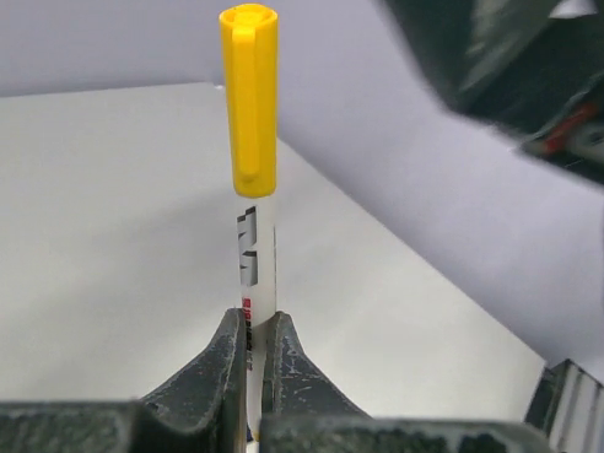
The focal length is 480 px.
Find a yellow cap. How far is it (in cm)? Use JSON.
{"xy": [248, 26], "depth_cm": 9.7}
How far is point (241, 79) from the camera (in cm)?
10.2
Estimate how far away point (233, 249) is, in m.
0.559
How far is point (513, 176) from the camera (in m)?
0.646
